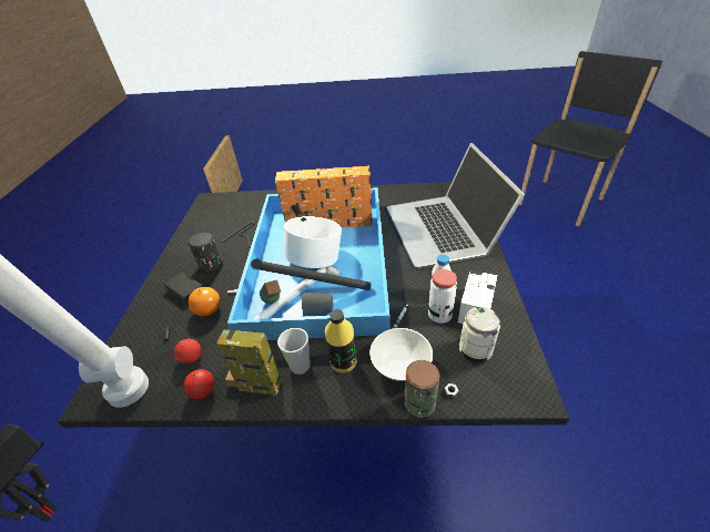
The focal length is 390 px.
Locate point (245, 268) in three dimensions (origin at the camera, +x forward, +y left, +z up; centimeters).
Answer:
(110.2, 31.2, -0.8)

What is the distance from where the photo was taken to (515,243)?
2323 millimetres

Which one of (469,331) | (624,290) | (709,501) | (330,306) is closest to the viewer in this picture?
(469,331)

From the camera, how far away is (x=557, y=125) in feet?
7.993

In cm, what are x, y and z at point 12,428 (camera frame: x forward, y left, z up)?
(57.8, 51.2, -24.3)

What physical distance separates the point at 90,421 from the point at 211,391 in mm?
271

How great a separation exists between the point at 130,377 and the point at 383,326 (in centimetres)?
59.8

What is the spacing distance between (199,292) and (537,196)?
2.411 m

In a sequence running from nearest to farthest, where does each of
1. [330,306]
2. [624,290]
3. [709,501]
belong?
1. [330,306]
2. [709,501]
3. [624,290]

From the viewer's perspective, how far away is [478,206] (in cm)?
123.3

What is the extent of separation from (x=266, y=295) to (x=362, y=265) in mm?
312

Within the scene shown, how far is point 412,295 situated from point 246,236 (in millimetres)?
618

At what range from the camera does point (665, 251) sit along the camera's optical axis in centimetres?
218.6

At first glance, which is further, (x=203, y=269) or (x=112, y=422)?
(x=203, y=269)

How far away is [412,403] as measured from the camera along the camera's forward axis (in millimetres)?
791

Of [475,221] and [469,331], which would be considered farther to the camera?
[475,221]

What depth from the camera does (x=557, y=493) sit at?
1.325 m

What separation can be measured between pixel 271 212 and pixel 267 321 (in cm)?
57.6

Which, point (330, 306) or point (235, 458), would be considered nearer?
point (330, 306)

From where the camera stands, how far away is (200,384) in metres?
0.854

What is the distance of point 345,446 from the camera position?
1.493m

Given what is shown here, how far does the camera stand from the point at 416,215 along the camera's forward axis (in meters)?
1.350

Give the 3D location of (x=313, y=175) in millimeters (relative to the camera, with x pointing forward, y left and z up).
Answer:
(1215, 131, 284)
